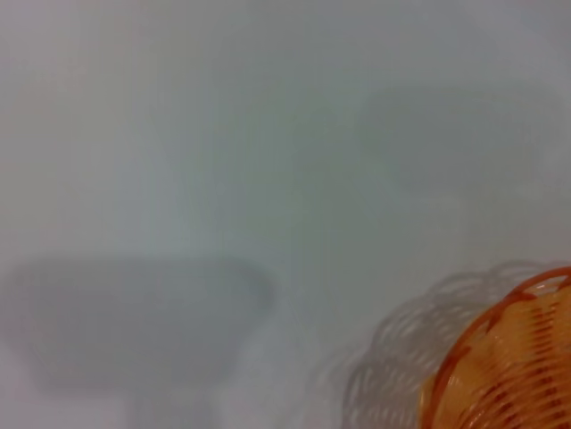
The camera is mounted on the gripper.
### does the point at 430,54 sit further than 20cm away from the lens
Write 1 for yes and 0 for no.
1

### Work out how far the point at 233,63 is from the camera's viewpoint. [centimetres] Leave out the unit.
26.3

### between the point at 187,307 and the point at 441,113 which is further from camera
point at 441,113

